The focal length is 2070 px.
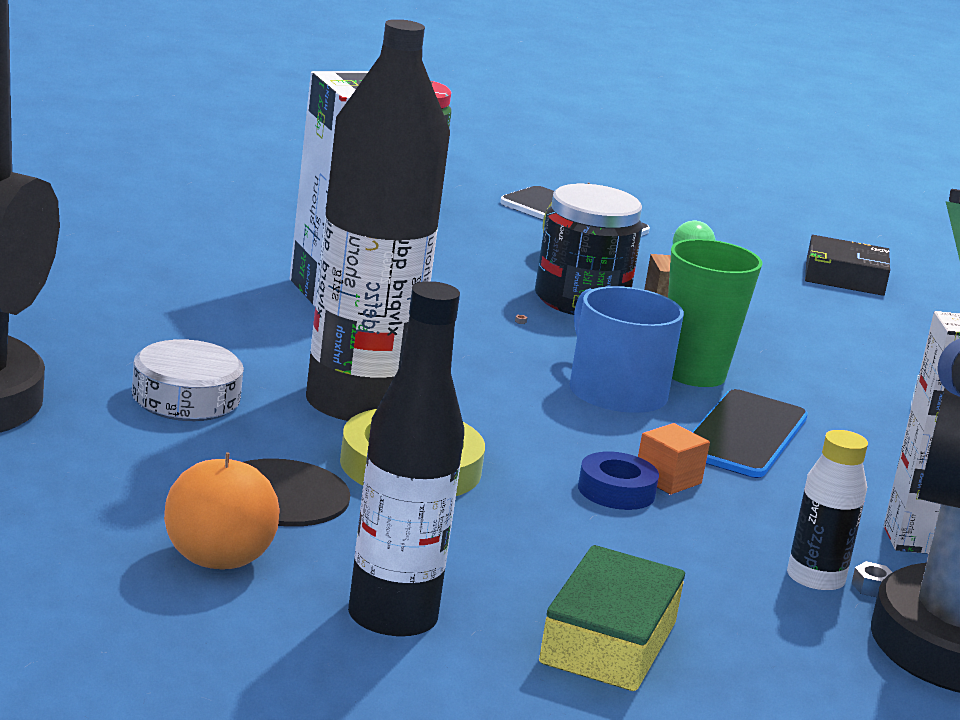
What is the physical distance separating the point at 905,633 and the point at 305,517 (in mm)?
423

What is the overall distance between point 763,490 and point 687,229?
0.496m

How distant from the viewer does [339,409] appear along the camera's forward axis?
1635mm

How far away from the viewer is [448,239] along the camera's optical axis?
2.051m

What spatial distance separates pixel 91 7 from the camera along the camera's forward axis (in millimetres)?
2674

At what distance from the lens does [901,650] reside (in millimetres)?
1389

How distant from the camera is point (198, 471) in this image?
4.518 feet

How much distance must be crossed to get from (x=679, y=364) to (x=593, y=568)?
44.1 cm

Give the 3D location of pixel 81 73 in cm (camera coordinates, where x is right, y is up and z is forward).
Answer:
(-46.1, 33.2, 240.2)

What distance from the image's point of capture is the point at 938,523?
1.392 meters

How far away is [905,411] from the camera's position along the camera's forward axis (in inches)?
71.03

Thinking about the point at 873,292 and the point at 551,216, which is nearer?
the point at 551,216

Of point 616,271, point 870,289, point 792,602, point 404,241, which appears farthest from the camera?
point 870,289

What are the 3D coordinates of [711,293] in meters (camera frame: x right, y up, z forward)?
(0.195, 0.056, 1.749)

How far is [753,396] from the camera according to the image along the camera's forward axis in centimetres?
176.9

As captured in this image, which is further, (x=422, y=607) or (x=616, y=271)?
(x=616, y=271)

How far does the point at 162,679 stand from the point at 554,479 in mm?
423
